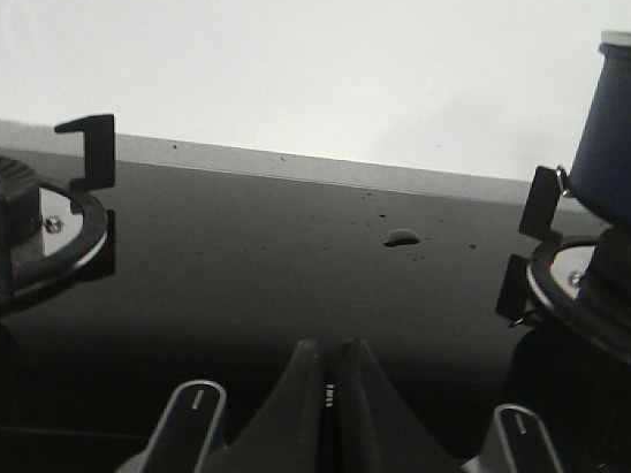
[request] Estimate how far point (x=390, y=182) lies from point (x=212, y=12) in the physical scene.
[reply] 22.3 centimeters
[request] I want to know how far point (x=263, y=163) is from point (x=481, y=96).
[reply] 22.3 centimeters
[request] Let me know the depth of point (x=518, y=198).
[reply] 52.3 centimeters
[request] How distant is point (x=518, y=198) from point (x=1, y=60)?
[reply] 49.2 centimeters
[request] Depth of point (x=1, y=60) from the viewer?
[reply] 52.9 centimeters
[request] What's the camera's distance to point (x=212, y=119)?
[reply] 55.2 centimeters
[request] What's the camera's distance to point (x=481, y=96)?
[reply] 54.7 centimeters
